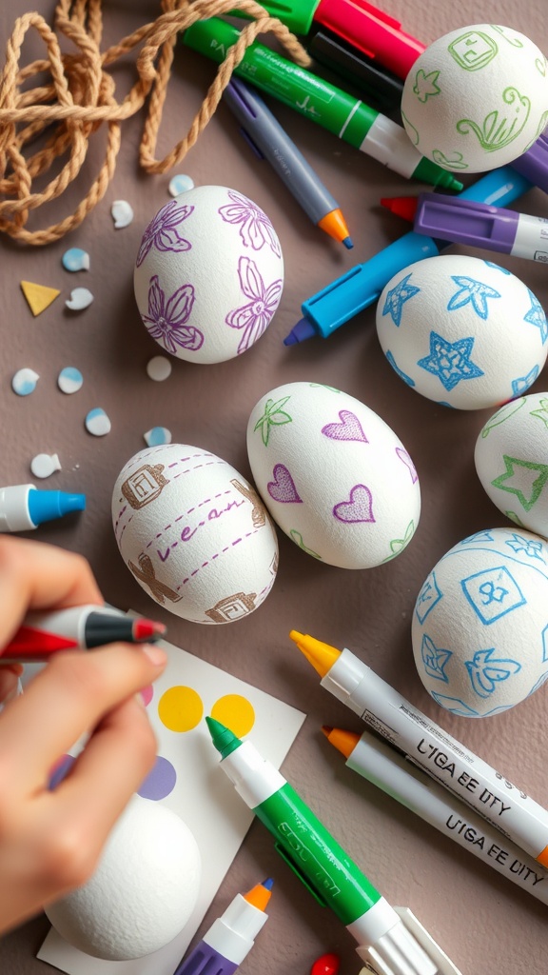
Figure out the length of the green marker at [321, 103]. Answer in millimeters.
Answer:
100 millimeters
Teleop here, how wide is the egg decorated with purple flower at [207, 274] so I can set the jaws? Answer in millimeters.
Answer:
43 millimeters
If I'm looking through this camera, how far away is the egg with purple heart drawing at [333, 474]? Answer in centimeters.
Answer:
34.3 centimeters
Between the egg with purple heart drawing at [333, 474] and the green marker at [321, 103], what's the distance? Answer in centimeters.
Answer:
12.7 centimeters
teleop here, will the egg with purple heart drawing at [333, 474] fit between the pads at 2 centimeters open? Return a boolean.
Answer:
False
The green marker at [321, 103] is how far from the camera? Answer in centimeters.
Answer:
38.7 centimeters
